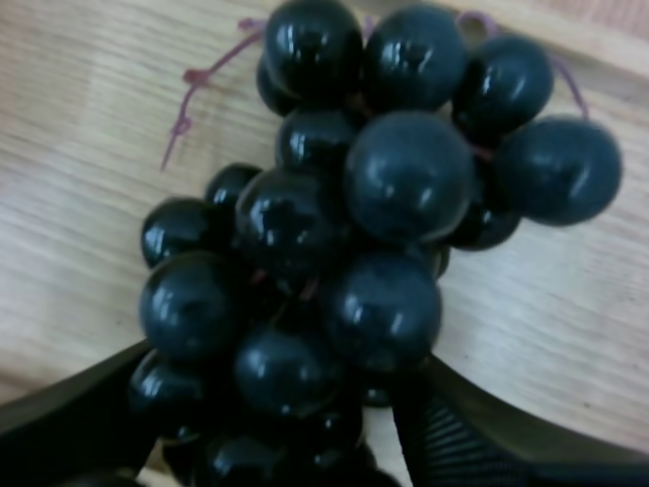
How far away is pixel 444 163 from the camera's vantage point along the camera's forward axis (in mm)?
58

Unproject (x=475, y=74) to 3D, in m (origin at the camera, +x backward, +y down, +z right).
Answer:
(-0.080, -0.036, 0.030)

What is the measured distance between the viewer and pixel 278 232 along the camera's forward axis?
0.218 feet

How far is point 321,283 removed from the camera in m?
0.071

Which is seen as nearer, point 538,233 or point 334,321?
point 334,321

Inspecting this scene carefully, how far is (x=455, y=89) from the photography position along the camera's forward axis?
7.9 centimetres

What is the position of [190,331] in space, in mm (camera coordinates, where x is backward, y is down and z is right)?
(-69, 15, -24)

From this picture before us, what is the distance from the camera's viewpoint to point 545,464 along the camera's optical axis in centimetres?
5.1

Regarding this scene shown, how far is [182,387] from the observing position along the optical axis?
0.236 feet

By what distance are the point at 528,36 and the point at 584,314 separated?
3.23 inches

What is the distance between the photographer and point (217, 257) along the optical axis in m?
0.076

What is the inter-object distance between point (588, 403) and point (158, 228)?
13.5 cm

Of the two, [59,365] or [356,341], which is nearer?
[356,341]

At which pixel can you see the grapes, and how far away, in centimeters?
(356, 253), 7.0 centimeters

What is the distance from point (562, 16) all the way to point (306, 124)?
75 millimetres

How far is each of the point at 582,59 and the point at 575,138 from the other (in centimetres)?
5.0

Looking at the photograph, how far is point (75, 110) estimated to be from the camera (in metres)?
0.118

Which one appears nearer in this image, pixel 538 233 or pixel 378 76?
pixel 378 76
